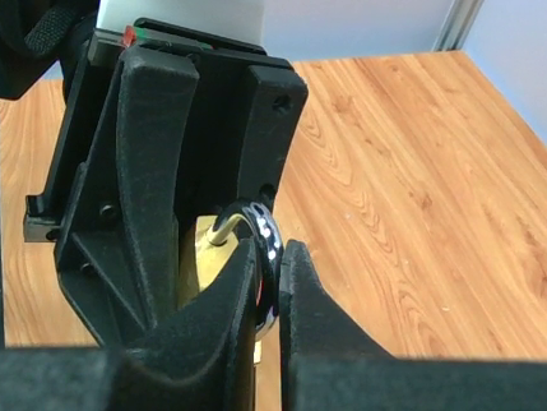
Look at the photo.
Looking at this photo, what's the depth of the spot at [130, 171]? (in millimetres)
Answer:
approx. 156 mm
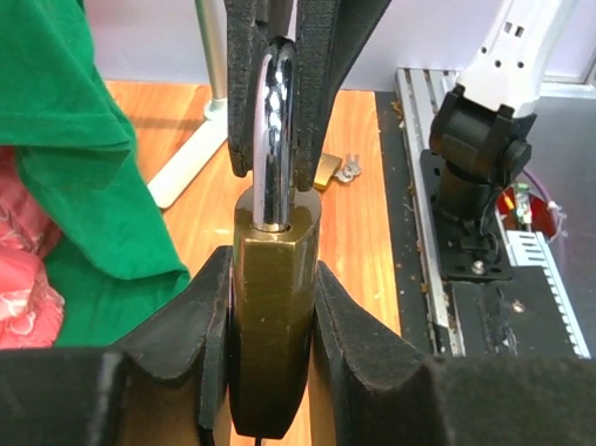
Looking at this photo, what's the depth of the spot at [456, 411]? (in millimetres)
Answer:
approx. 37 mm
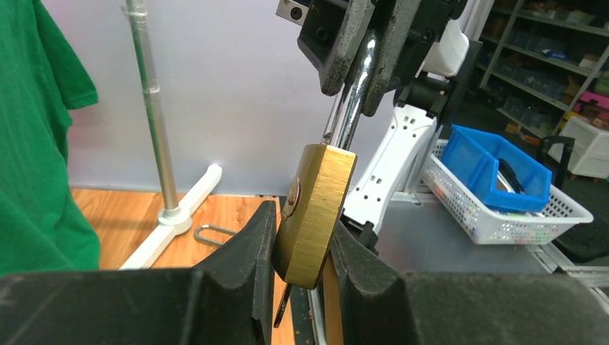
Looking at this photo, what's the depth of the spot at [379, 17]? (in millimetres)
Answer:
approx. 101 mm
